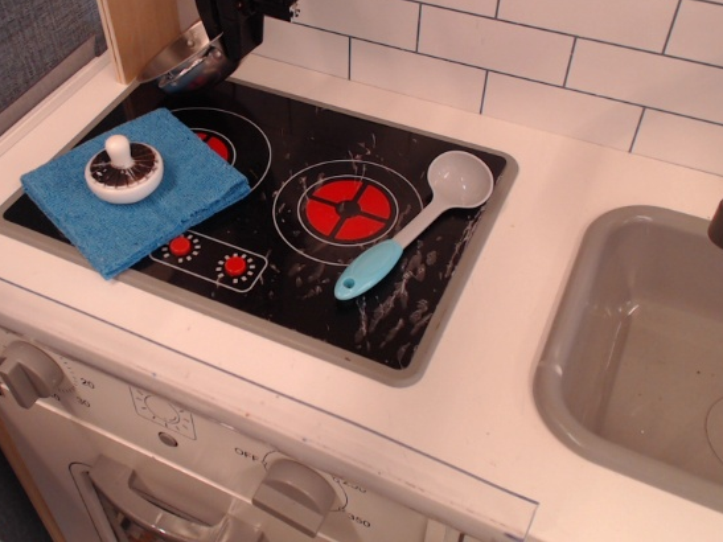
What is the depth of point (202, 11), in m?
0.499
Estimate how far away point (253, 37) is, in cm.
51.3
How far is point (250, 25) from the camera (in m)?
0.506
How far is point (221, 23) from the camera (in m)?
0.508
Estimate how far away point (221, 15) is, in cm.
50.5
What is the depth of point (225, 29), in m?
0.514
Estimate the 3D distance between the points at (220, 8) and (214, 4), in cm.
0.6
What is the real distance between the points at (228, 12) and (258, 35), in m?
0.036
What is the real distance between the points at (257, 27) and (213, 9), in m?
0.030
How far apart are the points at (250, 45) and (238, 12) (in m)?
0.036
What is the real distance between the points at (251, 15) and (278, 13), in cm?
2.4
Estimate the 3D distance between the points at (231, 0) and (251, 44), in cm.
4.3
